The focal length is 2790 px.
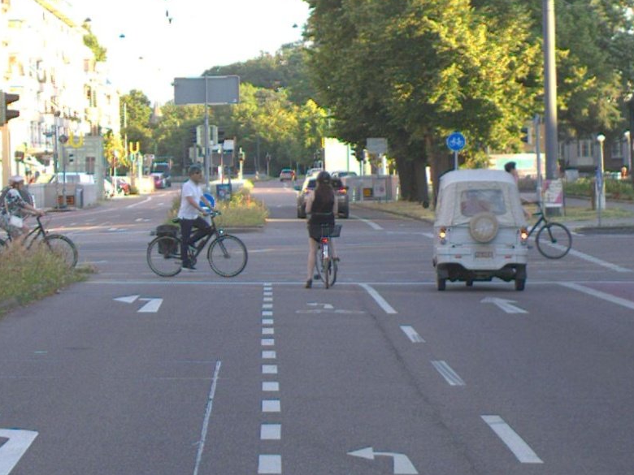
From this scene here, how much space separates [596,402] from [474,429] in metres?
2.47

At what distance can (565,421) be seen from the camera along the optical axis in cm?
1804

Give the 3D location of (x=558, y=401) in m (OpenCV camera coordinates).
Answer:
(1.69, 1.14, 19.66)

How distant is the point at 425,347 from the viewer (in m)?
26.1

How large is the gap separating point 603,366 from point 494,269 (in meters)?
17.3

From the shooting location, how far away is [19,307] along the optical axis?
3109cm

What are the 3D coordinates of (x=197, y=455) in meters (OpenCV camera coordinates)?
(-0.67, 1.22, 15.65)

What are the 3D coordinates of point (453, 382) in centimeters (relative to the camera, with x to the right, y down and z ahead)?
(105, 111, 2152)

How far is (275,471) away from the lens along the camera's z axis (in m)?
14.8

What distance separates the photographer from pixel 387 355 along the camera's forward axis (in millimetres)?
24800

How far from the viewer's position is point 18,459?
50.3 feet

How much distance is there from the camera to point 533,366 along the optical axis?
23263 mm

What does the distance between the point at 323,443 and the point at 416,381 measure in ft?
17.4

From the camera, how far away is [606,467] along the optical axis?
50.0 feet

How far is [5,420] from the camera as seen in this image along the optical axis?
17.8 meters
